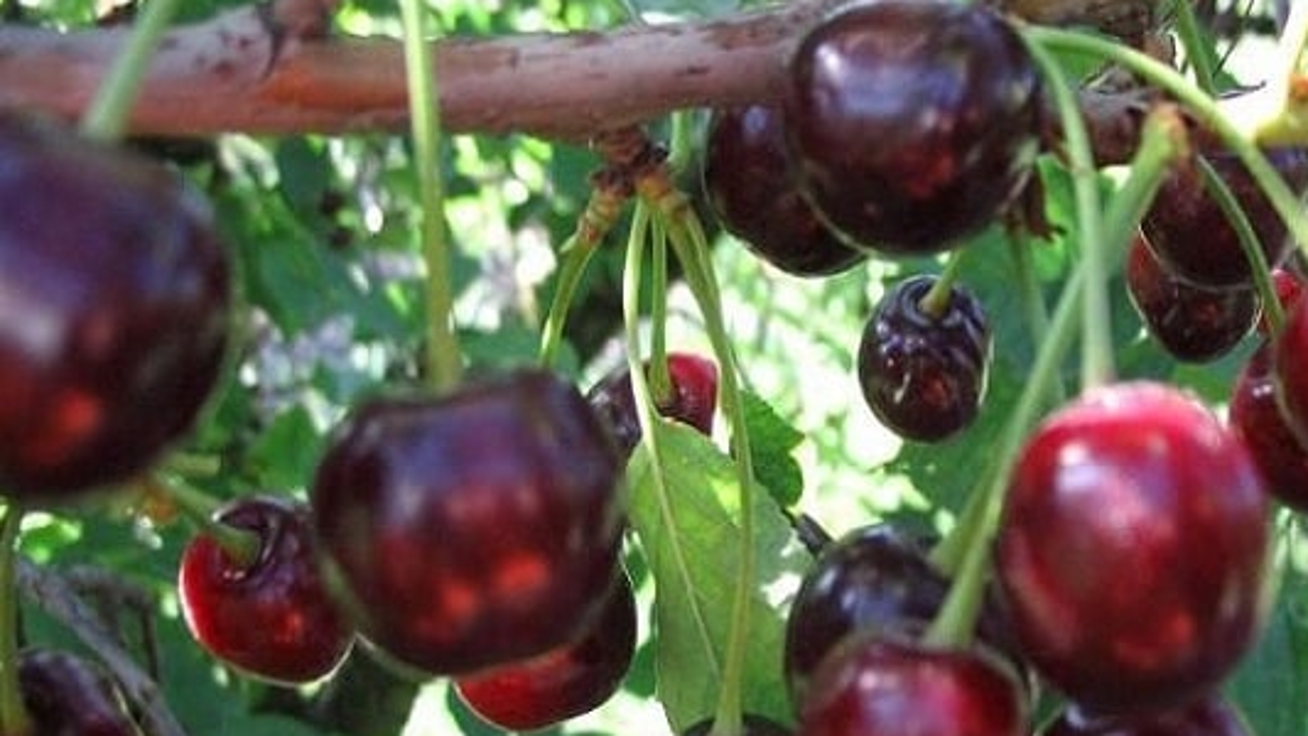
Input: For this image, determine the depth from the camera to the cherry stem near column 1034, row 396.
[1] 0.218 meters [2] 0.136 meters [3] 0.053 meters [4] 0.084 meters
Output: [1] 0.218 meters
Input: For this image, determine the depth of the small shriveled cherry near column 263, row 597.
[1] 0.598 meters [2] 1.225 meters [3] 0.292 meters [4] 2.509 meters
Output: [3] 0.292 meters
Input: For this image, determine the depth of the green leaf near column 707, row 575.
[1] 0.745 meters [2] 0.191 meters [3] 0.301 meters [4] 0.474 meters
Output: [3] 0.301 meters
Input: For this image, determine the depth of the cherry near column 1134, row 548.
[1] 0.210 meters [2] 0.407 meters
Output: [1] 0.210 meters
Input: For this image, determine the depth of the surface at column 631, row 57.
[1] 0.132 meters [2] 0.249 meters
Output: [2] 0.249 meters
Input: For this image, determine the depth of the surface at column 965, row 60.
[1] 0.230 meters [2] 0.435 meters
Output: [1] 0.230 meters
